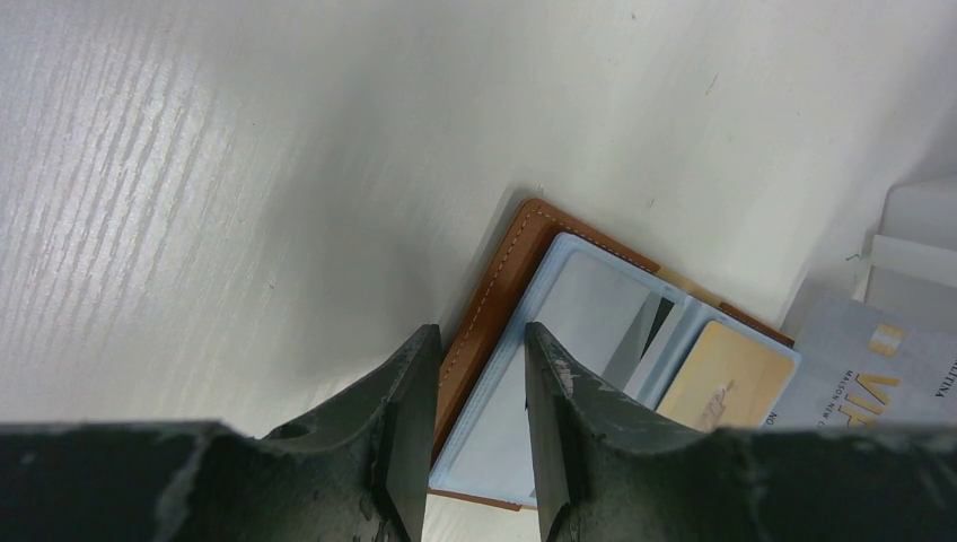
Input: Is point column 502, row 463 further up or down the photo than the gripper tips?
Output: down
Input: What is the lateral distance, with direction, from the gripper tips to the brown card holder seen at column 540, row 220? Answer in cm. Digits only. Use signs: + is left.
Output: -1.8
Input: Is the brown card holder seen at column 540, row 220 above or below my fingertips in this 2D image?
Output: above
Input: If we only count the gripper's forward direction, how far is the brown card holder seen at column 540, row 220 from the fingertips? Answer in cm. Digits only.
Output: 2.4
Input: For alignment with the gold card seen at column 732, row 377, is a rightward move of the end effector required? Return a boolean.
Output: true
